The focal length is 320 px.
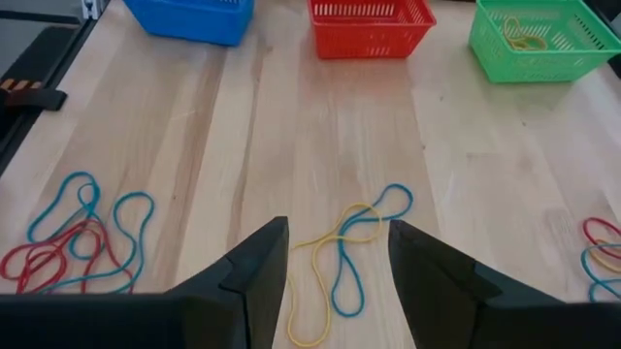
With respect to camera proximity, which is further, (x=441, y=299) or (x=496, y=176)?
(x=496, y=176)

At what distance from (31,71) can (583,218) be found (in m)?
2.054

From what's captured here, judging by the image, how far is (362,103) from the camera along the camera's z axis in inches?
14.79

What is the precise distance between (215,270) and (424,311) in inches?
2.08

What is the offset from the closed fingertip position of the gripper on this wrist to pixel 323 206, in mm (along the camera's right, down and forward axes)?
(1, 10, 193)

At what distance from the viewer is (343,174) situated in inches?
12.67

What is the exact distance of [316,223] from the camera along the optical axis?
292mm

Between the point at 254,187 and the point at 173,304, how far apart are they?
0.276m

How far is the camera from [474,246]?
29.0 cm

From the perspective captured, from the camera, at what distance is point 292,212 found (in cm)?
29.6

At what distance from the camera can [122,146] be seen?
1.057ft

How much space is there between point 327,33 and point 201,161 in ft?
0.695

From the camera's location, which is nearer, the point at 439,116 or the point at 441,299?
the point at 441,299

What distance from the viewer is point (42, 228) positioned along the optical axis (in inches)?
10.73

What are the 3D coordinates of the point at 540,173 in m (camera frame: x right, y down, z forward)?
(0.248, -0.003, 0.338)

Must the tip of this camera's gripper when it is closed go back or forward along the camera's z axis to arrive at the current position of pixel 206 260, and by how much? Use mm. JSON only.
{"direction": "forward", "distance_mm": 159}

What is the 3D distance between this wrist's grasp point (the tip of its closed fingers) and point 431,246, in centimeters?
3.4

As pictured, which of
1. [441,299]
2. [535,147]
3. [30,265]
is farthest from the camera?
[535,147]

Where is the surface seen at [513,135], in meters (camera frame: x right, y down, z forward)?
(0.235, -0.047, 0.363)

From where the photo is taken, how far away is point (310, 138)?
0.343 metres

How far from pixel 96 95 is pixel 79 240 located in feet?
0.582

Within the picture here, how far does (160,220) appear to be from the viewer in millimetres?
284

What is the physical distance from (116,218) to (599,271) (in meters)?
0.440

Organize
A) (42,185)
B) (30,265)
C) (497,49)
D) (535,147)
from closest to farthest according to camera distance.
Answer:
(30,265), (42,185), (535,147), (497,49)

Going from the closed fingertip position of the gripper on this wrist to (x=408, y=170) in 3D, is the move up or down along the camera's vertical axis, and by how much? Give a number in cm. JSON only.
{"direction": "up", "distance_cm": 2.5}

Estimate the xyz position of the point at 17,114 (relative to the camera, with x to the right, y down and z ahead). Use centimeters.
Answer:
(-31.7, -6.6, 33.7)
